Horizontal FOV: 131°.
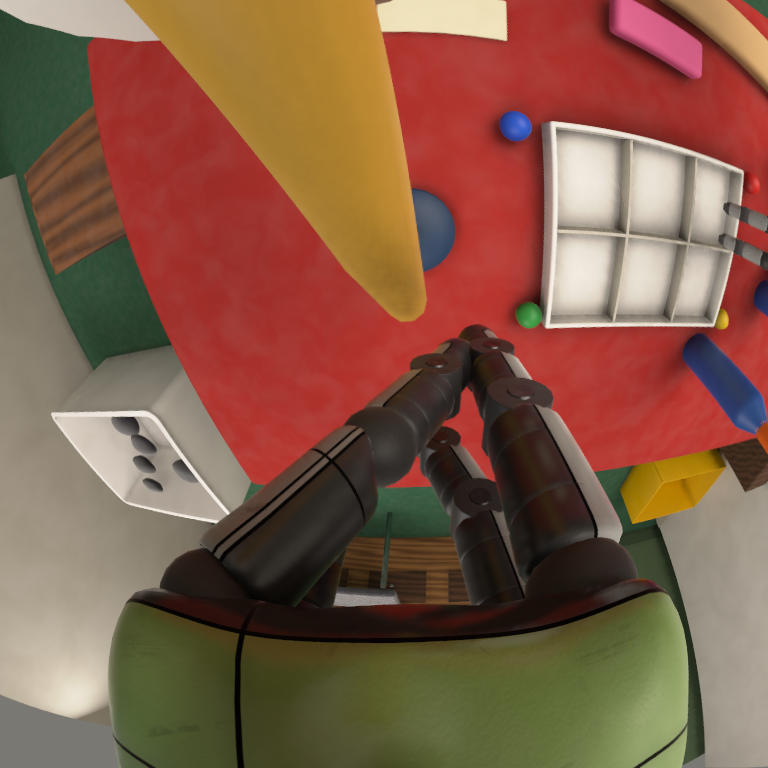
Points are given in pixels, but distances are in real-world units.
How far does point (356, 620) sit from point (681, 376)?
1.923 ft

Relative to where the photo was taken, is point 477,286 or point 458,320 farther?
point 458,320

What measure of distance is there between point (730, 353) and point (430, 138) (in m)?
0.564

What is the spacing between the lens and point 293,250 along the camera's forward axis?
335 millimetres

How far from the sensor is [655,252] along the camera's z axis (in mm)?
279

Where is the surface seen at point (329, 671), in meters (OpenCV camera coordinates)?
(-0.005, 0.027, 0.023)

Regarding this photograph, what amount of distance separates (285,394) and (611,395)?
1.574ft

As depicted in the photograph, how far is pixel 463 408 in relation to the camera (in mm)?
454

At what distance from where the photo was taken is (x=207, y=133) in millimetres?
249

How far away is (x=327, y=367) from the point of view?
0.430m

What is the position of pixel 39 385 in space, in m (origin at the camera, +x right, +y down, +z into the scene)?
(-1.884, 0.008, 1.135)

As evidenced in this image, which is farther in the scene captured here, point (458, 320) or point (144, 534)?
point (144, 534)

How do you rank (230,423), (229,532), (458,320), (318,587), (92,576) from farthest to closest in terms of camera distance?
(92,576) → (230,423) → (458,320) → (318,587) → (229,532)

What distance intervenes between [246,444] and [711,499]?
2.769m

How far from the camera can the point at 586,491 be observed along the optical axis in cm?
4.8

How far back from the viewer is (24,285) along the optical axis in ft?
3.250

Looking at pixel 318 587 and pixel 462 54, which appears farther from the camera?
pixel 462 54

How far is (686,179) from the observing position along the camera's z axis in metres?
0.212

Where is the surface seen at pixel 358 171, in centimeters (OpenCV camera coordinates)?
(-0.4, -2.9, 4.0)

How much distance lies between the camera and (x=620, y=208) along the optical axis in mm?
257

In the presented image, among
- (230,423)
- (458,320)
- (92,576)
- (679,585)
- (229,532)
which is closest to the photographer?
(229,532)

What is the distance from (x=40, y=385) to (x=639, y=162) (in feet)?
7.711

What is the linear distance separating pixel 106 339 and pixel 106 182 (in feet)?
4.624
